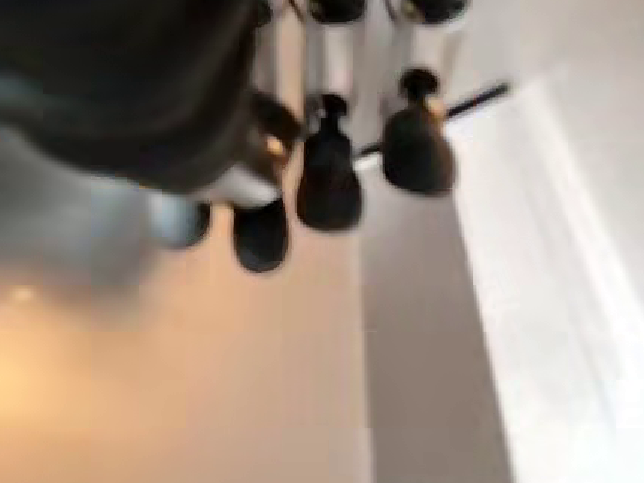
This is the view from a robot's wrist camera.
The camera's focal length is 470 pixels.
the spot at pixel <152, 348> depth estimate = 138 millimetres.
the spot at pixel <176, 389> distance from viewpoint = 142 millimetres.
depth to the spot at pixel <251, 69> = 71 millimetres.
